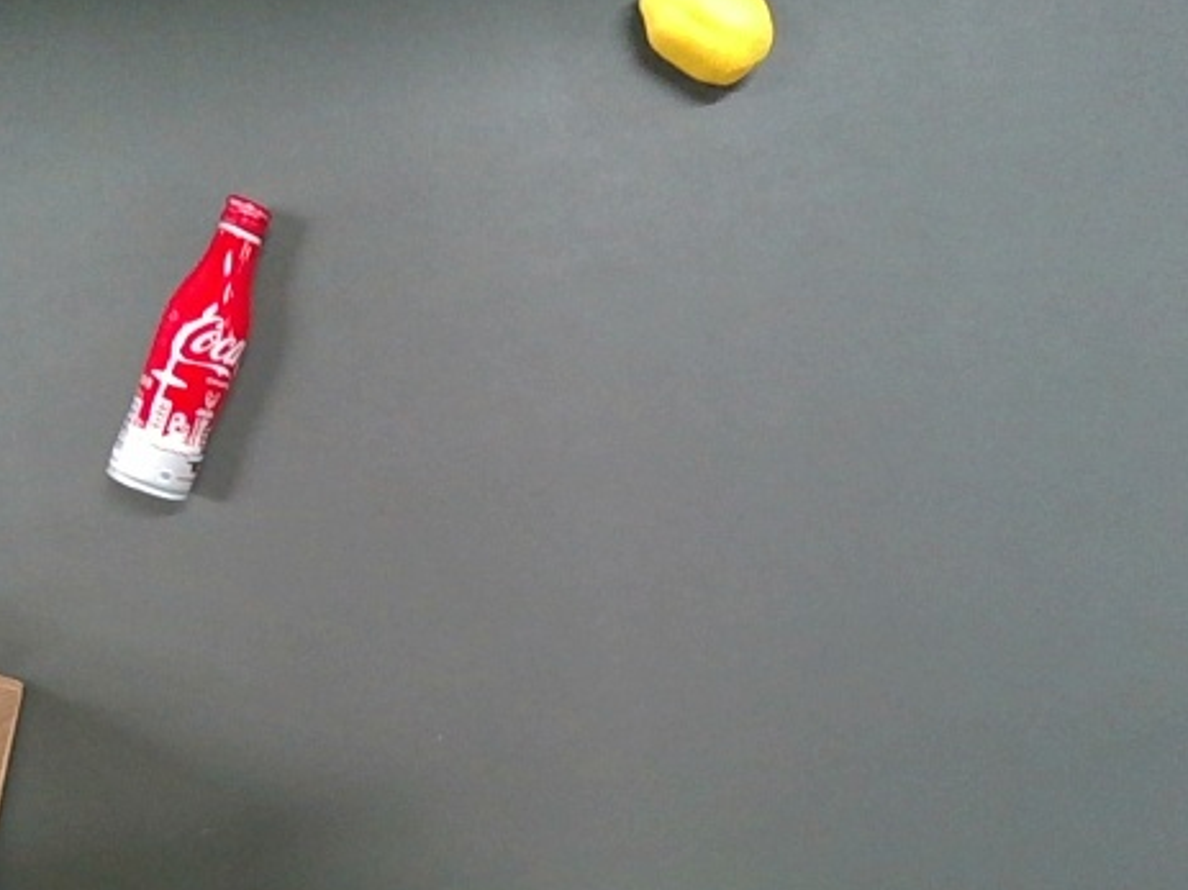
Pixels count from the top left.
For my lab report, what is the width of the bottle? Use millimeters. -> 51
Give me the longest visible dimension of the bottle. Use millimeters. -> 189
